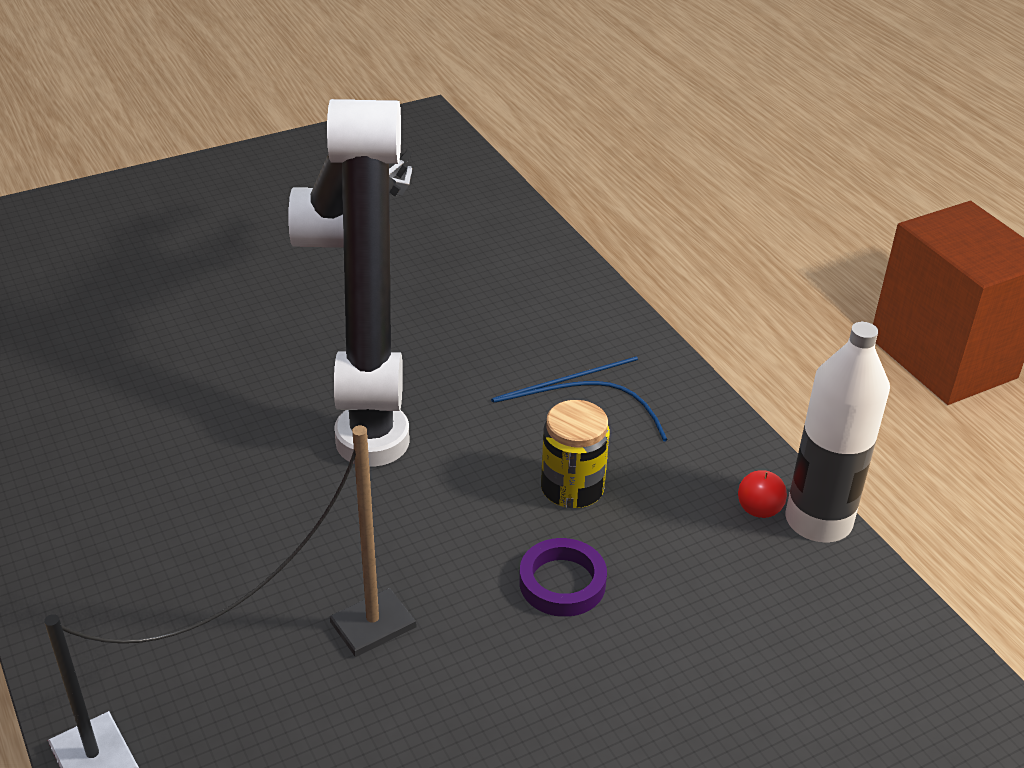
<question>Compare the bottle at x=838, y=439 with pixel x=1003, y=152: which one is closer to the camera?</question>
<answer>bottle at x=838, y=439</answer>
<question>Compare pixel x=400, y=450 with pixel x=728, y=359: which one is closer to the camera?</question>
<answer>pixel x=400, y=450</answer>
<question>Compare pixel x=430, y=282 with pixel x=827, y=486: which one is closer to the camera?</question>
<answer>pixel x=827, y=486</answer>
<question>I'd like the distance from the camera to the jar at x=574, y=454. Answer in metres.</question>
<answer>1.7</answer>
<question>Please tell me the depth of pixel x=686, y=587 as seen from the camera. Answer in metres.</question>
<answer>1.7</answer>
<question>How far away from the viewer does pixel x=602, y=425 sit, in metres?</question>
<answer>1.7</answer>
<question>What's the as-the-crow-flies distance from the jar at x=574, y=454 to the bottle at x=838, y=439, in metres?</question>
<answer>0.3</answer>
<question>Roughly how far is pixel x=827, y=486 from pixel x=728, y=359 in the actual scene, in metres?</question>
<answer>1.5</answer>
